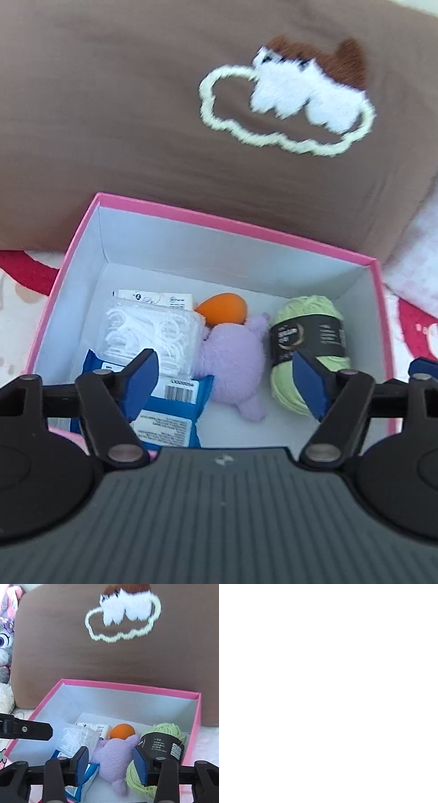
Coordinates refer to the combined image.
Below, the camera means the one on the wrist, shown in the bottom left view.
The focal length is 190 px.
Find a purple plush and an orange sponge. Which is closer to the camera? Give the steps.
Purple plush: at (114, 758), depth ≈ 30.3 cm
Orange sponge: at (122, 731), depth ≈ 34.1 cm
Depths: 30.3 < 34.1
Closer to the camera: purple plush
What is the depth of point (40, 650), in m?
0.422
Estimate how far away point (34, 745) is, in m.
0.354
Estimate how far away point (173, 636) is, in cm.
24.7
